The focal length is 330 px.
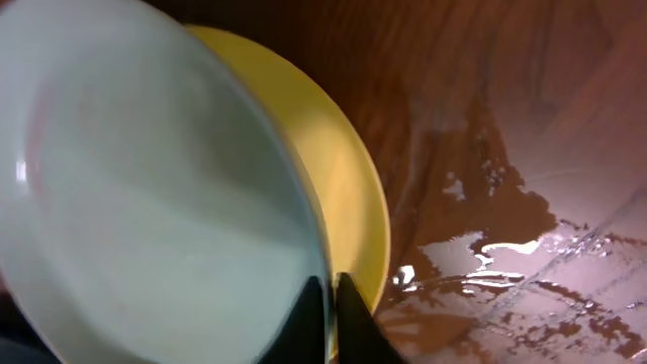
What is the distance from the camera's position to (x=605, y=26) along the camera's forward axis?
0.116m

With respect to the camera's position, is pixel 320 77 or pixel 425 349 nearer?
pixel 320 77

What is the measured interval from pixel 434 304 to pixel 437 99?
101 mm

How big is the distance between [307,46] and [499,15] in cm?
7.5

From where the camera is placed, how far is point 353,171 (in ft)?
0.499

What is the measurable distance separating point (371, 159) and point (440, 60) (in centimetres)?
4.9

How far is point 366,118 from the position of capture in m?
0.143

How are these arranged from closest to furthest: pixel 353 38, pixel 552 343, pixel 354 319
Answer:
pixel 354 319, pixel 353 38, pixel 552 343

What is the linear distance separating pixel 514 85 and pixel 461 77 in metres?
0.020

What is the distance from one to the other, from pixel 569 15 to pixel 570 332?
139 mm

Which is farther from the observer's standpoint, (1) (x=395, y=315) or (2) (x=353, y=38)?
(1) (x=395, y=315)

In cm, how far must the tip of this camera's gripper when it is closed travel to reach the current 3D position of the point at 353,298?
2.2

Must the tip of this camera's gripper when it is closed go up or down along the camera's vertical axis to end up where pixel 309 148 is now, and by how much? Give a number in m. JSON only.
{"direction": "up", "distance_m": 0.050}

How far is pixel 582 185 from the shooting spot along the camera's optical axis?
133 millimetres

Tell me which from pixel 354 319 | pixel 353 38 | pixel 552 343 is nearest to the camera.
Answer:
pixel 354 319

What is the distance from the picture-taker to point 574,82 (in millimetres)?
123

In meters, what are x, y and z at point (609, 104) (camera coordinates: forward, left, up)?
(0.123, -0.109, 0.029)

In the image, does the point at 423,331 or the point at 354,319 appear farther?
the point at 423,331

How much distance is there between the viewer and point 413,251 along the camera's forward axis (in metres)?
0.158

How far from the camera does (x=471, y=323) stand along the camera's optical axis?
0.535 feet

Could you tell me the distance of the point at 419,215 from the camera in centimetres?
15.2

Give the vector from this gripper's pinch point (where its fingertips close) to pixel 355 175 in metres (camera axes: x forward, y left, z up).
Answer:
(0.058, -0.016, 0.037)

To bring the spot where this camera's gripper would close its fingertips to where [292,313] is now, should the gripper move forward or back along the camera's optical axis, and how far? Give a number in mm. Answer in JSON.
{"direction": "back", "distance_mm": 24}

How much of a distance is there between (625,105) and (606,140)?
0.044 ft

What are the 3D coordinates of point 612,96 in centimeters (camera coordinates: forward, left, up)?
(12.2, -10.9, 3.2)

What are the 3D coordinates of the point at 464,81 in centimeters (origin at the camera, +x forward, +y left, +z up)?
(13.1, -5.8, 4.0)

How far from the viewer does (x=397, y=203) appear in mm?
152
